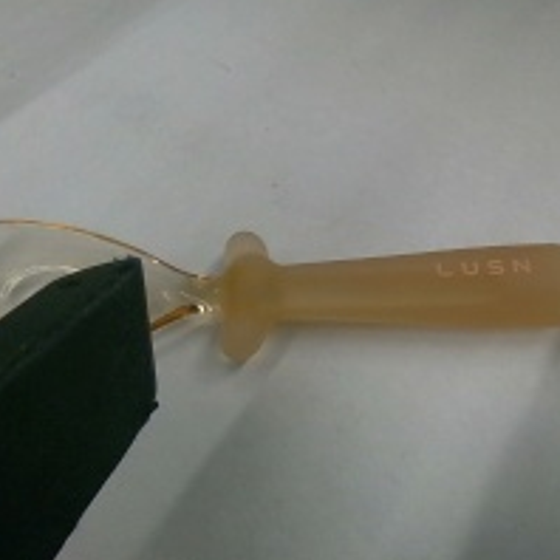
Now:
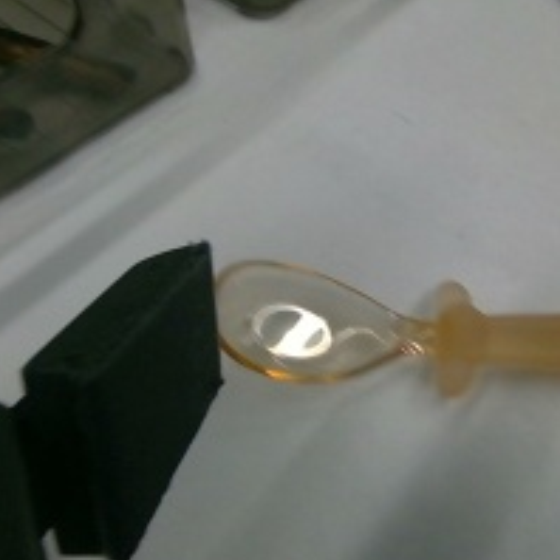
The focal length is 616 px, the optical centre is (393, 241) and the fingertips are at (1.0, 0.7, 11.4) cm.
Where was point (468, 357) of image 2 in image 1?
[258, 314]
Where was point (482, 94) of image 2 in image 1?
[312, 36]
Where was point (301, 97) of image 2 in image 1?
[105, 46]
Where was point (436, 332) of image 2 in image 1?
[223, 288]
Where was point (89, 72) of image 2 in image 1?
out of view
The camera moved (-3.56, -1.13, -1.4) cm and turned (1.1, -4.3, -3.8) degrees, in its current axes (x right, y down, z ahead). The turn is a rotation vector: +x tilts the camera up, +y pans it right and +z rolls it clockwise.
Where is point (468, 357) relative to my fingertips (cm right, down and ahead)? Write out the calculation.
In image 1: (258, 314)
Lens distortion: small
With the camera's turn undone = (258, 314) rotated by (-1.1, 4.3, 3.8) degrees = (301, 317)
Shift in x = 301 − 468 = -167 px
Pixels from centre = 301 − 393 = -92 px
Depth = (focal length × move right − pixels from centre × move ahead) / shift = (616 × (-3.56) − (-92) × (-1.4)) / (-167) = (-2192.96 − 128.8) / (-167) = -2321.76 / (-167) = 13.9 cm
Right of the camera = (x − centre x) × depth / focal length = (468 − 393) × 13.9 / 616 = 1.7 cm
Down from the camera = (y − centre y) × depth / focal length = (357 − 241) × 13.9 / 616 = 2.6 cm
Offset = (right, down, depth) − fingertips = (1.7, 2.6, 13.9) − (1.0, 0.7, 11.4) = (0.7, 1.9, 2.5) cm
Between the fingers? no
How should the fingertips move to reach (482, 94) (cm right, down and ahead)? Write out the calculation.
In image 1: (312, 36)
Lens distortion: small
With the camera's turn undone = (312, 36) rotated by (-1.1, 4.3, 3.8) degrees = (372, 47)
Shift in x = 372 − 482 = -110 px
Pixels from centre = 372 − 393 = -21 px
Depth = (focal length × move right − pixels from centre × move ahead) / shift = (616 × (-3.56) − (-21) × (-1.4)) / (-110) = (-2192.96 − 29.4) / (-110) = -2222.36 / (-110) = 20.2 cm
Right of the camera = (x − centre x) × depth / focal length = (482 − 393) × 20.2 / 616 = 2.9 cm
Down from the camera = (y − centre y) × depth / focal length = (94 − 241) × 20.2 / 616 = -4.8 cm
Offset = (right, down, depth) − fingertips = (2.9, -4.8, 20.2) − (1.0, 0.7, 11.4) = (1.9, -5.5, 8.8) cm
Between the fingers? no
